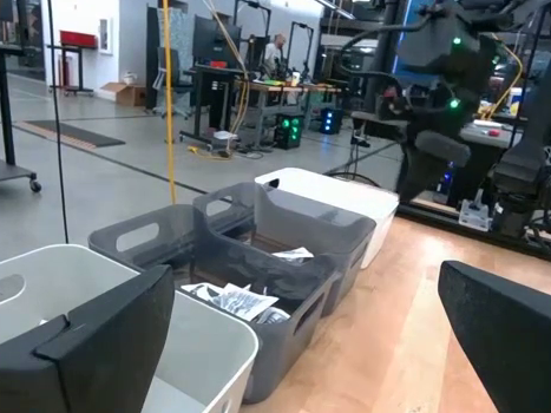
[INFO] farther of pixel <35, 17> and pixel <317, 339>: pixel <35, 17>
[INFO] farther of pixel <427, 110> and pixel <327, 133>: pixel <327, 133>
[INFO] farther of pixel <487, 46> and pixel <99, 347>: pixel <487, 46>
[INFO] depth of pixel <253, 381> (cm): 26.4
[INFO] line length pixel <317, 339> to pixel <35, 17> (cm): 366.4
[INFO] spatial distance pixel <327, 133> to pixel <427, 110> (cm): 438.3
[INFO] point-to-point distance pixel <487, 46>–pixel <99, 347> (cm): 48.8
